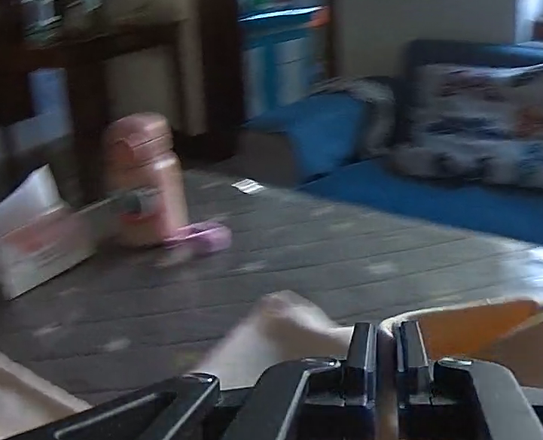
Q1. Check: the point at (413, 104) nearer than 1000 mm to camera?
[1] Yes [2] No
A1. [2]

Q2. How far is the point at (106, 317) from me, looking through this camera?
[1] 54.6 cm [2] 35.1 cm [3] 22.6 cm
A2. [1]

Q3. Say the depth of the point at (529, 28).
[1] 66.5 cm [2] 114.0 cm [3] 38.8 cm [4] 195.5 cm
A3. [4]

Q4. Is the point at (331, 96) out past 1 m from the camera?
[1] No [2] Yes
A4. [2]

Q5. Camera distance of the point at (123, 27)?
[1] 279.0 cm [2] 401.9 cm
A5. [1]

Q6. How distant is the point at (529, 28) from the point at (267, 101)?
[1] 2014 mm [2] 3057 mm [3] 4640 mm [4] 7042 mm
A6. [1]

